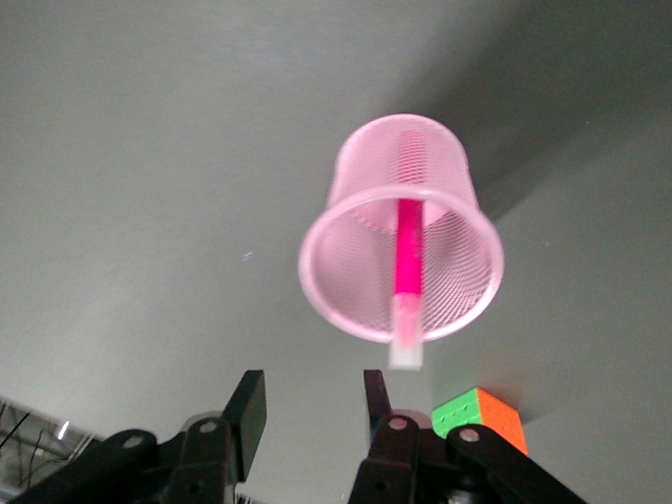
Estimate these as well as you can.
- greater camera distance (the pink cup near column 347, row 242, pixel column 330, row 209): The pink cup near column 347, row 242
- viewer distance to pixel column 309, row 395: 16.6 inches
- depth at the pink marker near column 407, row 253: 8.4 inches
- pixel column 529, row 255 observed depth: 11.2 inches
- range to pixel column 107, row 109: 10.0 inches
- direct distance the pink marker near column 407, row 253–pixel column 224, row 229: 6.0 inches
- nearest to cam (pixel column 321, row 70|pixel column 107, row 450): Pixel column 107, row 450
- pixel column 224, row 229 z-depth: 11.9 inches
